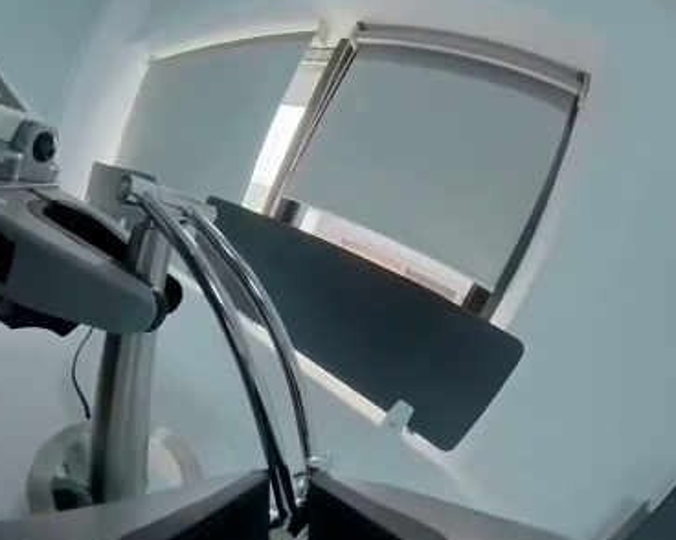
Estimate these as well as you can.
Query: How much farther into the scene does point column 326, row 258 lie than point column 337, row 469 in mm? Tell me briefly.
Result: Point column 326, row 258 is farther by 263 mm.
Query: How much farther into the scene does point column 476, row 202 lie than point column 467, row 458 in mm? Tell me briefly.
Result: Point column 476, row 202 is farther by 276 mm.
Query: Need depth of point column 234, row 210 from the camera. Use mm. Tell me briefly.
Result: Maybe 693 mm.
Query: How far does the camera sit from point column 441, row 171 in mm? Tell me briefly.
Result: The depth is 780 mm.
Query: Checking: how far is point column 234, row 221 from my camera right now in mm? Tell me briefly.
Result: Point column 234, row 221 sits about 690 mm away.
Query: How far do you reckon point column 337, row 469 is from point column 234, row 210 in mm? Tell me briefly.
Result: Roughly 630 mm in a straight line.
Query: how far is point column 476, row 202 from point column 234, row 221 in real life
Use mm. Tell me briefly.
Result: It comes to 633 mm.
Query: Point column 441, row 171 is how far from point column 326, row 258 in mm? Tell me briefly.
Result: I'd say 453 mm.
